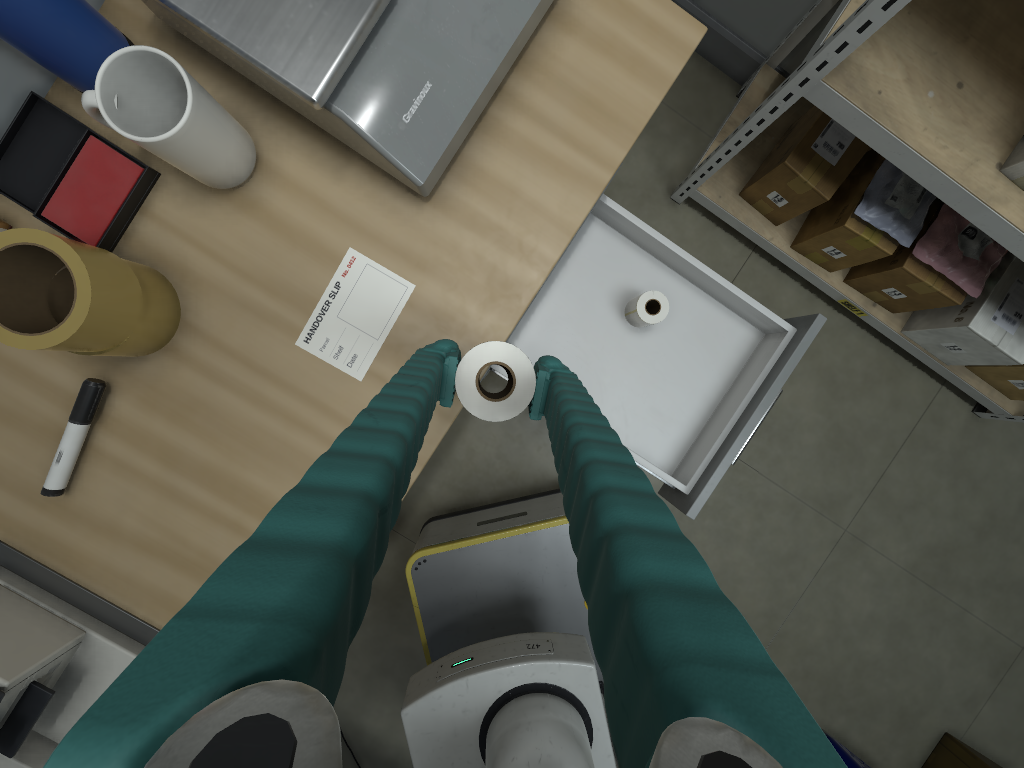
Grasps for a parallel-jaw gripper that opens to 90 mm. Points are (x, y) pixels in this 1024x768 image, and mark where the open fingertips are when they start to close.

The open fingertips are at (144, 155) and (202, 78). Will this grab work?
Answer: Yes

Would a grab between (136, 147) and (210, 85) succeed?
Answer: Yes

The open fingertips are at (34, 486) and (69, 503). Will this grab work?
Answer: No

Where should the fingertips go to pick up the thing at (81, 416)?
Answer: [[67, 404], [112, 423]]

